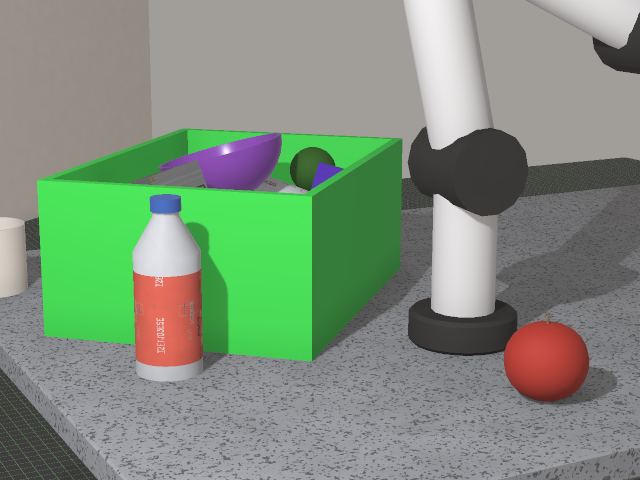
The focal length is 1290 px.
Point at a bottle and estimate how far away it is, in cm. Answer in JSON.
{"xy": [167, 296], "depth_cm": 122.7}
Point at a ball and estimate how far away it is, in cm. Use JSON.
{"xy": [308, 166], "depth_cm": 156.9}
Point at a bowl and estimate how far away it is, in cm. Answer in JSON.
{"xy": [236, 164], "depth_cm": 146.5}
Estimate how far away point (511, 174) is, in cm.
130.3
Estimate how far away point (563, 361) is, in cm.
115.8
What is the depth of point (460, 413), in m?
1.163
